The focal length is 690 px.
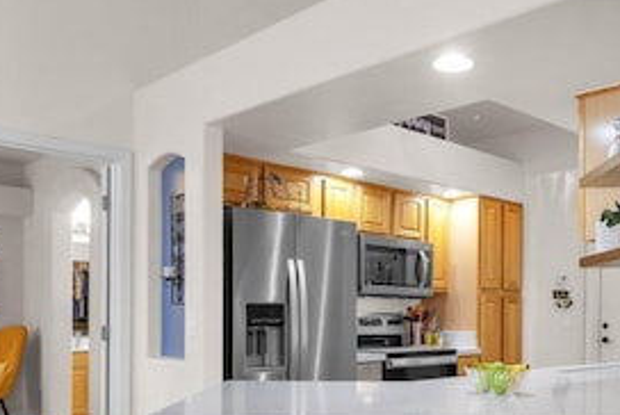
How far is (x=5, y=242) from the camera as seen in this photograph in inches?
292

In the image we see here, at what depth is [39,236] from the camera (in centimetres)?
707

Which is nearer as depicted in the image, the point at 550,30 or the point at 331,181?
the point at 550,30

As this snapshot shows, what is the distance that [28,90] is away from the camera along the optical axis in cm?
389

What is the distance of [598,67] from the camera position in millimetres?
2643

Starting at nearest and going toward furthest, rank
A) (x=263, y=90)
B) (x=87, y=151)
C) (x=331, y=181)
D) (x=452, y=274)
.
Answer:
(x=263, y=90) < (x=87, y=151) < (x=331, y=181) < (x=452, y=274)

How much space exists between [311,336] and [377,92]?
1.64 meters

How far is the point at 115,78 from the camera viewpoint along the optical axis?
164 inches

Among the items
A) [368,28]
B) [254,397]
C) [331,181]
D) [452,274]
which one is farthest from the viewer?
[452,274]

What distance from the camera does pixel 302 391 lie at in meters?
2.24

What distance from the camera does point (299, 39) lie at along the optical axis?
120 inches

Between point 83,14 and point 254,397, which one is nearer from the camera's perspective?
point 254,397

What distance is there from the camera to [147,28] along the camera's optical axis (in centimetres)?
431

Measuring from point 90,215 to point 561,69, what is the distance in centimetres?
506

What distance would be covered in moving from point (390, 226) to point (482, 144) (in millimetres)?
1833

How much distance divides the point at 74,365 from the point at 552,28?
5.71 m

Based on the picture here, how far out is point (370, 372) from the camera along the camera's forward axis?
15.3ft

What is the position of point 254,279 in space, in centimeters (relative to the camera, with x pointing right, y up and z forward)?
(-29, -41, 383)

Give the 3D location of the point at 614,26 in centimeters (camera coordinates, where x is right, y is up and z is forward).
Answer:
(100, 59, 225)

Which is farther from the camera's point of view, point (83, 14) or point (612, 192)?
point (83, 14)

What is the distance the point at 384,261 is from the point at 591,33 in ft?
9.51

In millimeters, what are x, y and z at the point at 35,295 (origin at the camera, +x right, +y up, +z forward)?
(-2654, -908, 7145)

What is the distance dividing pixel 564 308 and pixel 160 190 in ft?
11.5
